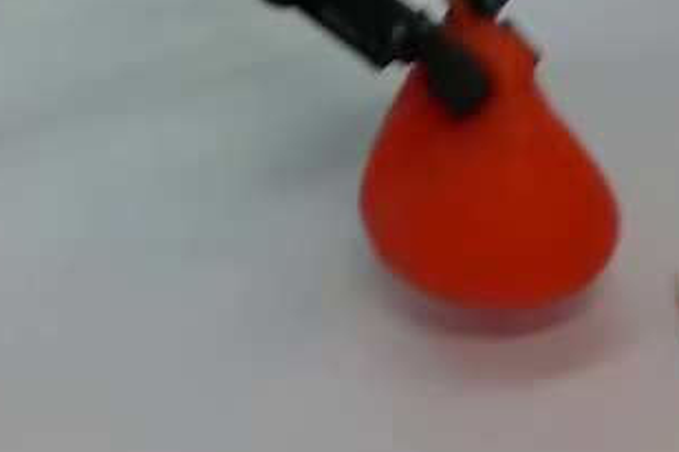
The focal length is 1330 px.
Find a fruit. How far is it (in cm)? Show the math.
Pixel: (488, 186)
Edge pixels: (388, 115), (616, 244)
Span in the image = √((616 - 388)² + (244 - 115)²) = 262 px
True span ≈ 8.4 cm
Distance from the camera = focal length · true span / span in the image = 1330 · 8.4 / 262 = 42.6 cm
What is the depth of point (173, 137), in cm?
59.9
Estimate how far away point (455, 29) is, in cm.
43.0
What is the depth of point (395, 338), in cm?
44.3
